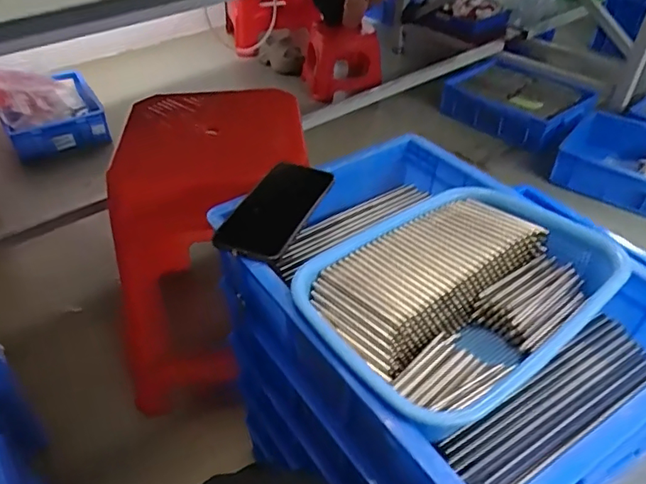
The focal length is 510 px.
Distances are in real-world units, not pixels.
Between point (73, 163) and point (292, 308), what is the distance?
4.578 ft

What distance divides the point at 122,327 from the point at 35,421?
0.316 meters

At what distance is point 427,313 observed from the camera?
1.538ft

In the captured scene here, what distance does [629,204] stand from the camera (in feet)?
4.576

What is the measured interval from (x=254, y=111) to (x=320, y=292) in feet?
1.476

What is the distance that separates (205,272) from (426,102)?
1029 millimetres

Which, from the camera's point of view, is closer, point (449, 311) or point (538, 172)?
point (449, 311)

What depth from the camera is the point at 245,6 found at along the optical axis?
2.075m

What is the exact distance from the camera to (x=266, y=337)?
0.547m

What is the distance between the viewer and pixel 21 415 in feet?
2.515

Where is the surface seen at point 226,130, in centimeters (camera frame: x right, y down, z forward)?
(-15.2, -17.2, 79.9)

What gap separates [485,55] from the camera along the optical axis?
189.0cm

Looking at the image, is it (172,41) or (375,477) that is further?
(172,41)

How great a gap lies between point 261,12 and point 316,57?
388mm

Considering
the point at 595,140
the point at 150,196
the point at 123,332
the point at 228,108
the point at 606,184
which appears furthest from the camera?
the point at 595,140

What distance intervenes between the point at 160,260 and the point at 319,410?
742 millimetres

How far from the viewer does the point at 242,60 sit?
6.915ft

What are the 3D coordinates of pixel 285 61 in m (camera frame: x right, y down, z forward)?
(-0.152, -0.711, 2.068)

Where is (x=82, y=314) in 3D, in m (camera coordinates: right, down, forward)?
(-0.530, 0.159, 1.089)

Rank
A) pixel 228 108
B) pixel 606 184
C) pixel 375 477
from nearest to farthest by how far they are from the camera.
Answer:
pixel 375 477
pixel 228 108
pixel 606 184

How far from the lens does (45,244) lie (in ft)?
3.776

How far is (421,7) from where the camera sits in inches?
87.89

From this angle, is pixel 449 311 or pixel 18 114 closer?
pixel 449 311
